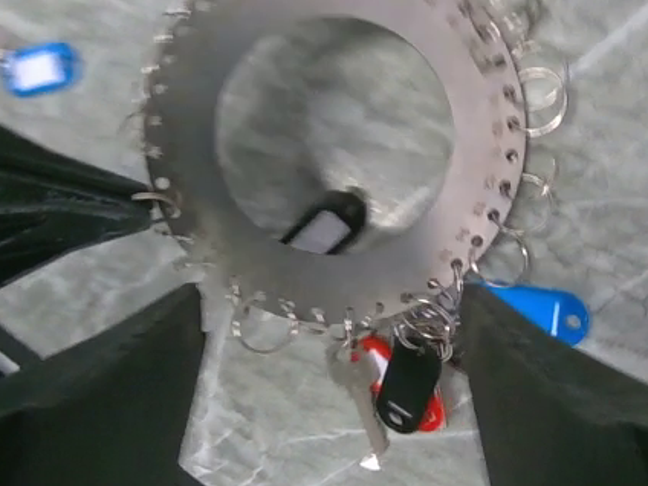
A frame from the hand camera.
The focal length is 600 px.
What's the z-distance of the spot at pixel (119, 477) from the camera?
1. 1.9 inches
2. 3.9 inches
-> 2
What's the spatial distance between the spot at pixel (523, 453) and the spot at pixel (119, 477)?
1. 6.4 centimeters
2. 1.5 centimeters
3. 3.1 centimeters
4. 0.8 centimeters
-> 1
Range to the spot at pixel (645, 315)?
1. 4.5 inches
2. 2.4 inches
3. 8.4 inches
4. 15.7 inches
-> 3
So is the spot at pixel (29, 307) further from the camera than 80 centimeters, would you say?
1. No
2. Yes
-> 1
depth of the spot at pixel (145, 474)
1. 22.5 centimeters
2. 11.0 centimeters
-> 2
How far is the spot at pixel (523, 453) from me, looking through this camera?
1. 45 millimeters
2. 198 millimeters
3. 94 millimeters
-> 3
